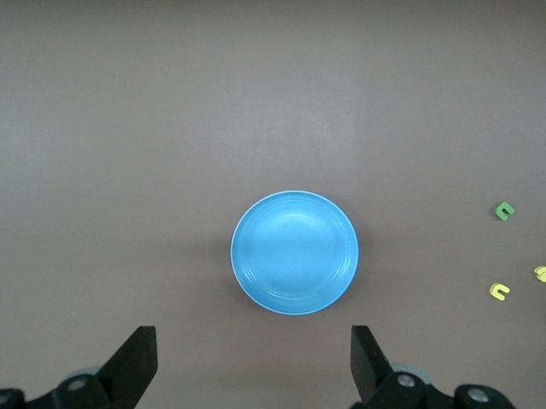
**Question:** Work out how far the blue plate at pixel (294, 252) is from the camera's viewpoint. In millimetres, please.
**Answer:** 526 mm

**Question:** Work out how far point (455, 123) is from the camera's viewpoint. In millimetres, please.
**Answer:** 506 mm

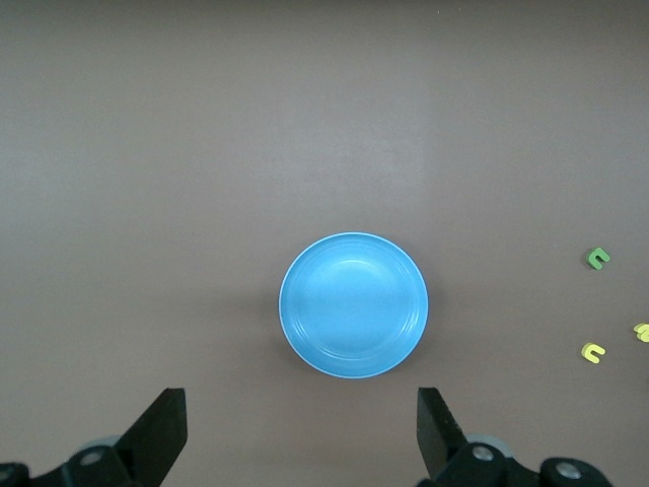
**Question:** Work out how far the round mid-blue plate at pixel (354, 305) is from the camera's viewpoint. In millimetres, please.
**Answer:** 535 mm

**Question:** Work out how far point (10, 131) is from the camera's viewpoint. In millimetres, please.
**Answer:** 539 mm

